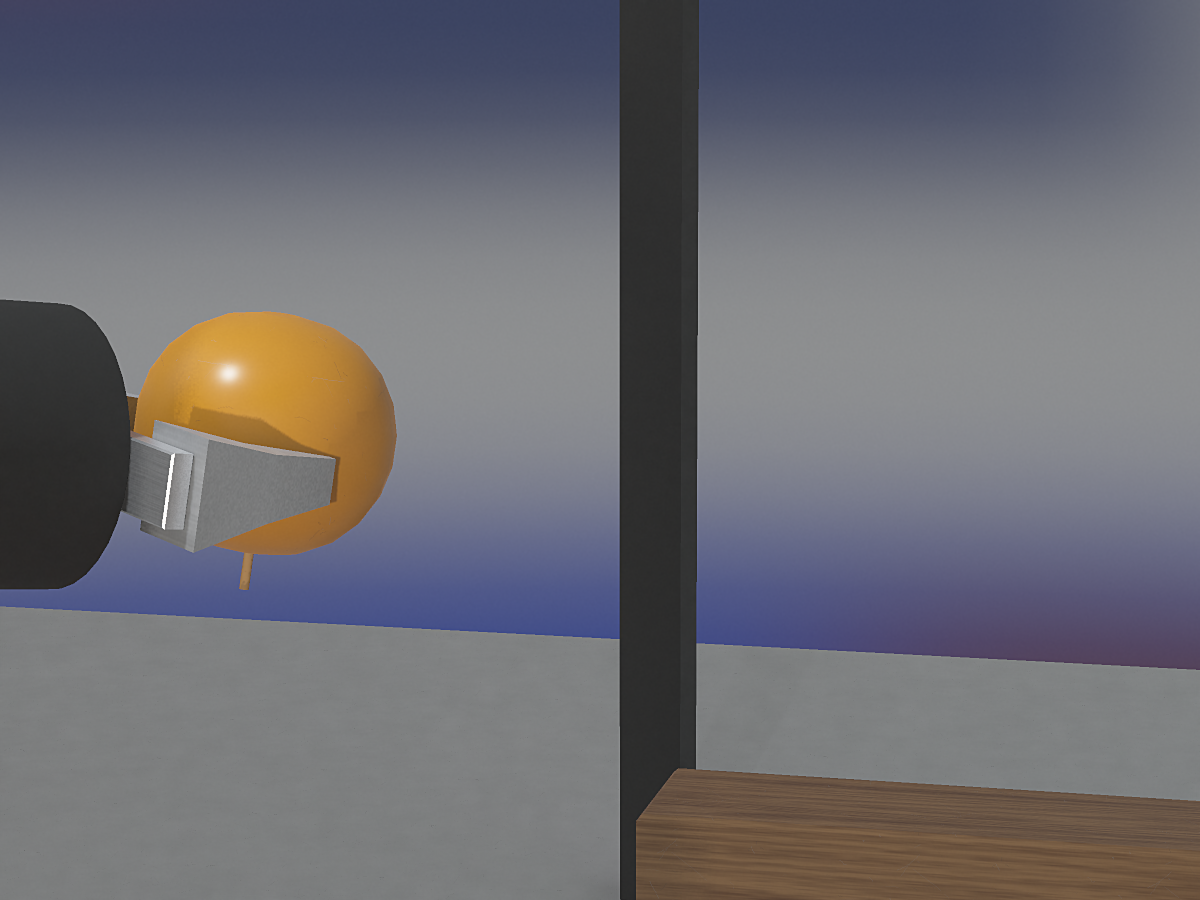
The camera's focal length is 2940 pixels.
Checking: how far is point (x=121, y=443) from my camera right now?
About 68 centimetres from the camera.
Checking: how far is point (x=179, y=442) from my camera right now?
About 67 centimetres from the camera.
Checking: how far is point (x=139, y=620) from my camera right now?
About 512 centimetres from the camera.
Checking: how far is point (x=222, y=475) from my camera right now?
About 67 centimetres from the camera.
